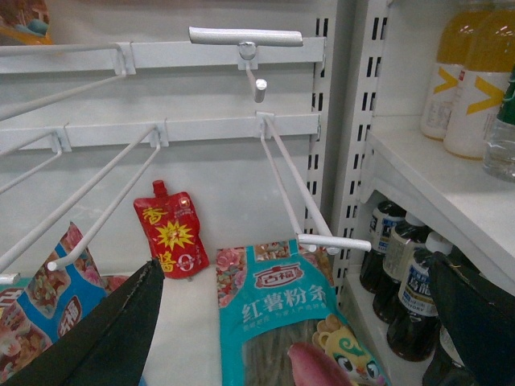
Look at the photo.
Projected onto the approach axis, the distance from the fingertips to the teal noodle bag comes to 19 cm.
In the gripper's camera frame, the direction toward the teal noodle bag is down.
